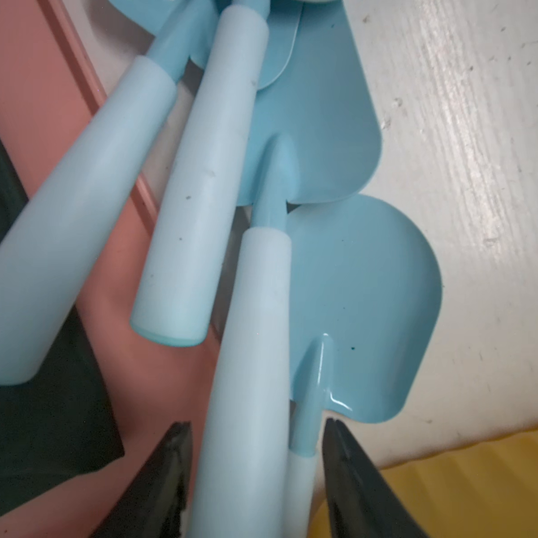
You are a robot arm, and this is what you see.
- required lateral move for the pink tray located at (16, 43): left
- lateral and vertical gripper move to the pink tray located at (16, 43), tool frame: 3.8 in to the left; 4.2 in up
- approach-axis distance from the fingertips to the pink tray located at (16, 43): 3.3 in
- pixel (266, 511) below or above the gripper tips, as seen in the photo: below
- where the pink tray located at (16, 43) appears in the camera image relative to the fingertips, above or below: above
